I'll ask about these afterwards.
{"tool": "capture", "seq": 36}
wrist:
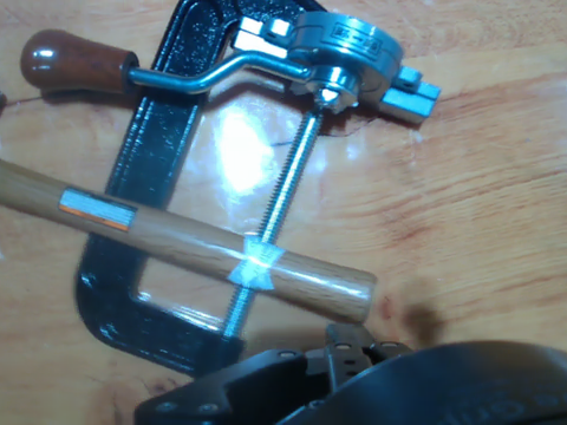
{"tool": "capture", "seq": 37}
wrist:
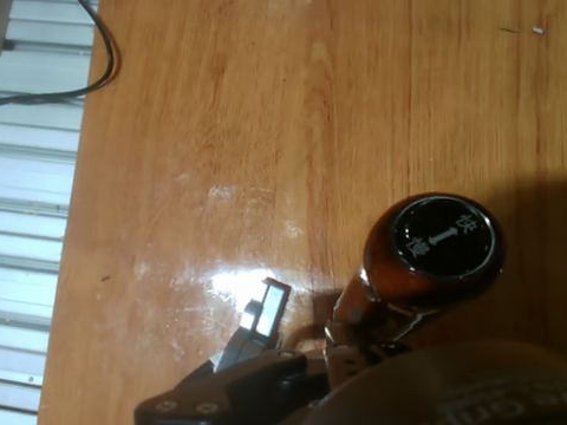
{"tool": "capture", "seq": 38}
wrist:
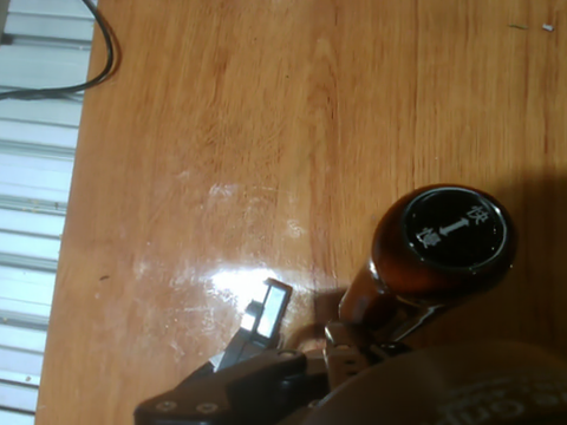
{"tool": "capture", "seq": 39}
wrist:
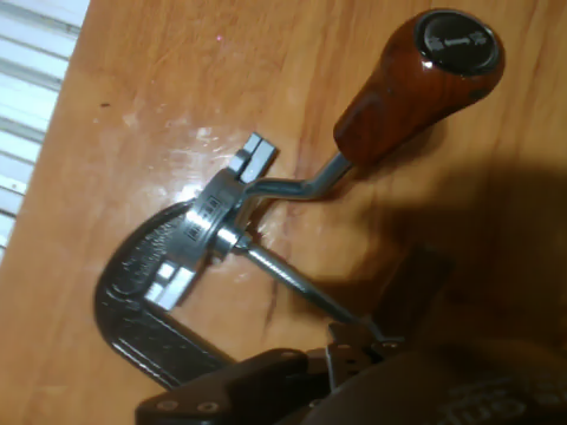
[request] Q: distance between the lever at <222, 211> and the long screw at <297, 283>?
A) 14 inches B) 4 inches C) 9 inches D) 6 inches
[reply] B
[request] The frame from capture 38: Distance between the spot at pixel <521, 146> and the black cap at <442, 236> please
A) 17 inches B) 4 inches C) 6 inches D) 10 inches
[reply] D
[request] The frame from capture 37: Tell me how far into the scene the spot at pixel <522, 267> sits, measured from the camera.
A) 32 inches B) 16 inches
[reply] B
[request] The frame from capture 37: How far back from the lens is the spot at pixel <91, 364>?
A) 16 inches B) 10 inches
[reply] A
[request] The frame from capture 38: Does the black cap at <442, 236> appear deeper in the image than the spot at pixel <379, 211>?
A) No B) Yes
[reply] A
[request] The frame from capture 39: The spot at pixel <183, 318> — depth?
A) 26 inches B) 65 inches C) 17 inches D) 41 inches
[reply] C
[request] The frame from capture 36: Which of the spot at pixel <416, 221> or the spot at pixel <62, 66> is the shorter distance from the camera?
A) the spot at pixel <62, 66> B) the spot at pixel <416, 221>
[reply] A
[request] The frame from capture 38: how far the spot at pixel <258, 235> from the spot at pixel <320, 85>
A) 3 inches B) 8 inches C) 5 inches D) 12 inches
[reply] C
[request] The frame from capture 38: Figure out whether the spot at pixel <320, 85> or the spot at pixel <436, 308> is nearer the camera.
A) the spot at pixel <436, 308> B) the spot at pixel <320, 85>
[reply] A
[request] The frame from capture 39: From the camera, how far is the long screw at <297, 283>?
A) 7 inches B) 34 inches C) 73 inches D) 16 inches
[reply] D
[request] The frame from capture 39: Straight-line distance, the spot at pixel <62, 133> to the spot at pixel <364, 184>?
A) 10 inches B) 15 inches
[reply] A
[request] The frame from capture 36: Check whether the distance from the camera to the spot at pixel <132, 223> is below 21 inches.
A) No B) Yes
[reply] B
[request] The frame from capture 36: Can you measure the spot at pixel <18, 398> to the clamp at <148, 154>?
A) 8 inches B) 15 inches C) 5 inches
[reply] A
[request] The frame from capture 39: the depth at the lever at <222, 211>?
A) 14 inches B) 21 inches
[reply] A
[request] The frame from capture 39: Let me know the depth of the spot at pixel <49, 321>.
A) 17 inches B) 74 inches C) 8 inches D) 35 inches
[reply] A
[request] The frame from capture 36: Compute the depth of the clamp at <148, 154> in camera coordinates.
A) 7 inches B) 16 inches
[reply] B
